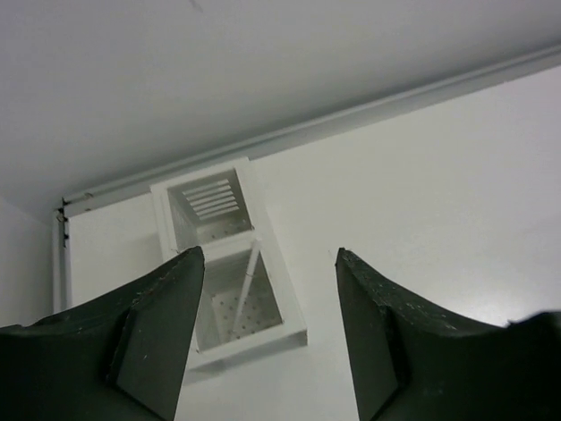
Q1. What distance separates the white stick @ (249,273) from the camera?
A1. 33 cm from the camera.

Q2. Tell me which of the white slatted plastic box @ (250,343) and the point at (156,248) sits nearer to the lens.
A2. I'd say the white slatted plastic box @ (250,343).

Q3. distance camera the point at (321,149)
A3. Estimated at 52 cm.

